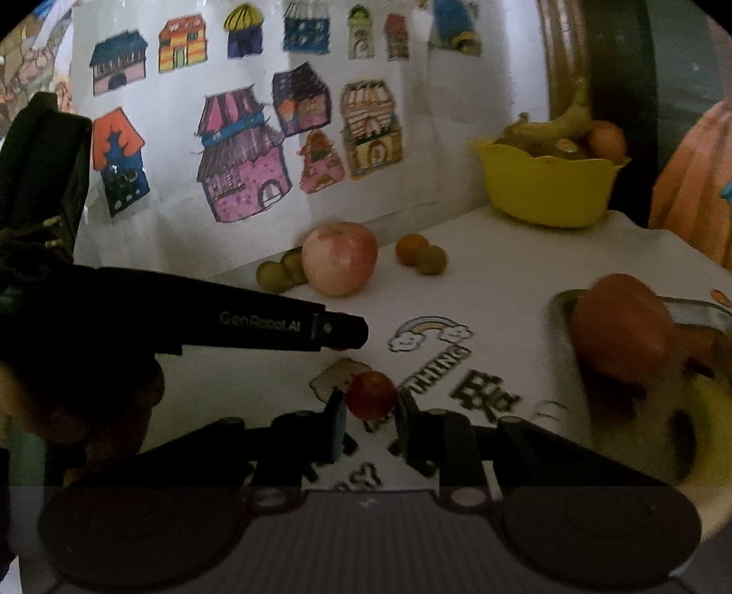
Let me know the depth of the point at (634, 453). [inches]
5.0in
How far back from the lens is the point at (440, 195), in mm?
416mm
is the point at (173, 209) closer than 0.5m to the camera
yes
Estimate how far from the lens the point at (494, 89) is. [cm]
41.6cm
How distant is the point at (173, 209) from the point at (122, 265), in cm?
6.0cm
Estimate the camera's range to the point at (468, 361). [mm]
210mm
